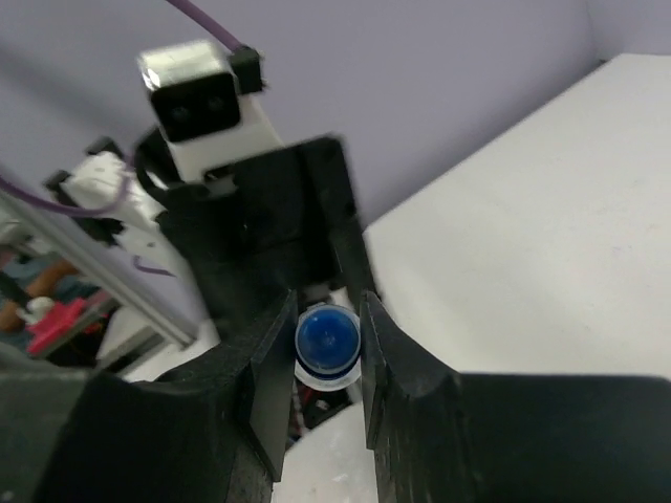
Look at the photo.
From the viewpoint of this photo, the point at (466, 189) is 71 cm away.
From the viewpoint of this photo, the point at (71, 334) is 151 cm away.
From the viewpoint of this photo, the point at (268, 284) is 24 cm away.
